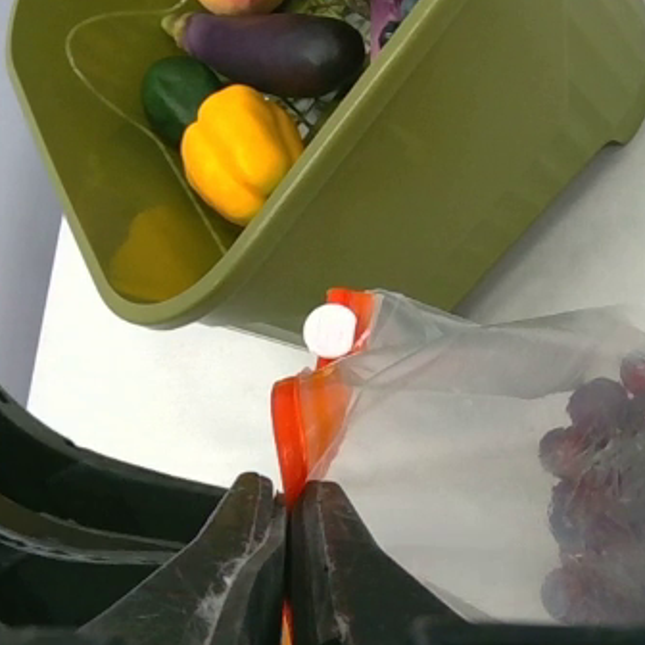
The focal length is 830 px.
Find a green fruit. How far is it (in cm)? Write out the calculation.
Location: (175, 85)
Edges: (150, 126), (197, 60)
Apparent span = sqrt((197 - 150)**2 + (126 - 60)**2) = 81 px
Real span ~ 5.6 cm
Depth = focal length * real span / apparent span = 830 * 5.6 / 81 = 57.4 cm
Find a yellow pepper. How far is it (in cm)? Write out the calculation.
Location: (244, 143)
Edges: (202, 195), (270, 102)
Apparent span = sqrt((270 - 202)**2 + (195 - 102)**2) = 115 px
Real span ~ 6.9 cm
Depth = focal length * real span / apparent span = 830 * 6.9 / 115 = 49.8 cm
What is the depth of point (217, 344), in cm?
59.9
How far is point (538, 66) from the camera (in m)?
0.336
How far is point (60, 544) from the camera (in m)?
0.236
